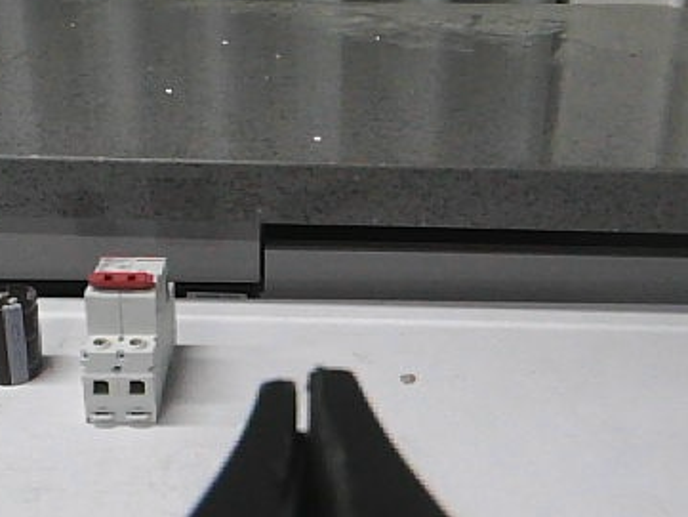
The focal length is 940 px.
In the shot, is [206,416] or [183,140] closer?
[206,416]

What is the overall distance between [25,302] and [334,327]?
0.577 feet

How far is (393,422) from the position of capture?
0.473 metres

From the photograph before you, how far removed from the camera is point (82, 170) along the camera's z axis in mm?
547

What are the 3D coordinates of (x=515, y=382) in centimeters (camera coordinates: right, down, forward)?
(9.1, 6.5, 51.0)

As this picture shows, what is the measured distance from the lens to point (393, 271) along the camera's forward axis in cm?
58.0

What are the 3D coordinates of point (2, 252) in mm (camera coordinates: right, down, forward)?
(-211, -3, 575)

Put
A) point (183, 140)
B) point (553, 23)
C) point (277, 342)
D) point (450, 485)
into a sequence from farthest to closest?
point (553, 23) > point (183, 140) > point (277, 342) > point (450, 485)

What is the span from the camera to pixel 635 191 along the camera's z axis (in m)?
0.555

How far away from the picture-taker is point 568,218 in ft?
1.849

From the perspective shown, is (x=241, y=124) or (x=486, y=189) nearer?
(x=486, y=189)

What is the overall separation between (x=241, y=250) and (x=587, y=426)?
0.737ft

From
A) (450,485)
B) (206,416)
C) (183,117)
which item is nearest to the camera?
(450,485)

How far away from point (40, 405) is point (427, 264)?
0.788ft

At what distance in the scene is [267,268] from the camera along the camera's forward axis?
0.577 metres

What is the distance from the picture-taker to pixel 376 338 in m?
0.545

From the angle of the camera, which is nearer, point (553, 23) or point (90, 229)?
point (90, 229)

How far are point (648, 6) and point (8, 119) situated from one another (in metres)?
0.759

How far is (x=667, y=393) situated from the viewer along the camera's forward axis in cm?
50.6

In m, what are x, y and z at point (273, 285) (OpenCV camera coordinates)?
(-0.044, 0.016, 0.582)

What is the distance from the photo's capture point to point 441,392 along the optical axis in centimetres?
49.9

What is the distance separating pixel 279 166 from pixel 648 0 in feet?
2.375

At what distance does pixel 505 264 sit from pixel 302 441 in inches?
19.53
